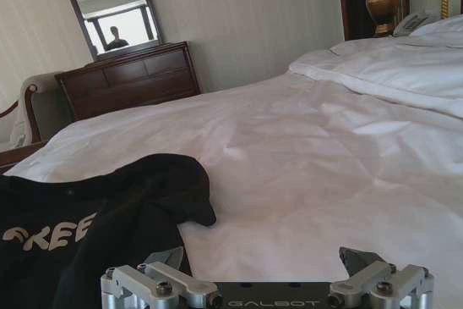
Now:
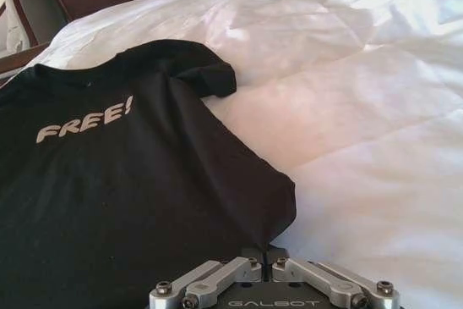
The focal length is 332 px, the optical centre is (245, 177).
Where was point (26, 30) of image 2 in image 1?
[31, 126]
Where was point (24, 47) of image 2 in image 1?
[25, 142]
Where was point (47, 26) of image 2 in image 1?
[53, 124]
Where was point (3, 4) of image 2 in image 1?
[16, 102]
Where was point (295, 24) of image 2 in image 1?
[295, 146]
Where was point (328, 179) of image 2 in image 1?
out of view
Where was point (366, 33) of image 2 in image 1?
[374, 164]
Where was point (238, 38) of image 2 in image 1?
[235, 157]
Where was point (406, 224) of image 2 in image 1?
out of view
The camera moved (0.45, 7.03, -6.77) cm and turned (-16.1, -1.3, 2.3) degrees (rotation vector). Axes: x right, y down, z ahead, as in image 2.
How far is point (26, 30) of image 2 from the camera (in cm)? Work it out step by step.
In image 1: (31, 126)
Lens distortion: small
Corrected for the turn = (31, 126) rotated by (16.1, 1.3, -2.3) degrees = (20, 35)
Shift in x = 20 - 26 = -6 px, too small to triangulate
Depth: about 256.9 cm
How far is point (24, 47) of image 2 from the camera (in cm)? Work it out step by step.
In image 1: (25, 142)
Lens distortion: small
Corrected for the turn = (25, 142) rotated by (16.1, 1.3, -2.3) degrees = (18, 53)
Shift in x = 18 - 24 = -6 px, too small to triangulate
Depth: about 263.6 cm
